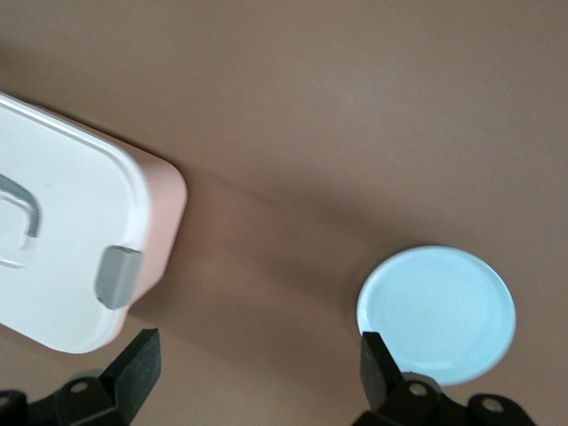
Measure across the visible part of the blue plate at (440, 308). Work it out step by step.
Physical size ≈ 18.5 cm
Opposite edges: (385, 261), (494, 365)
Apparent size = √((494 − 385)² + (365 − 261)²) = 151 px
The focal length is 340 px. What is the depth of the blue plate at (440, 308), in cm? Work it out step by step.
Depth = focal length × physical size ÷ apparent size = 340 × 18.5 ÷ 151 = 41.7 cm
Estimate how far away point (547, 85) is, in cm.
36.9
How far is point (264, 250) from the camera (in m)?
0.466
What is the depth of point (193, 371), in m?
0.526
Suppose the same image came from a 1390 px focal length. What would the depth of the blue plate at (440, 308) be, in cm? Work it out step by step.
Depth = focal length × physical size ÷ apparent size = 1390 × 18.5 ÷ 151 = 170.3 cm
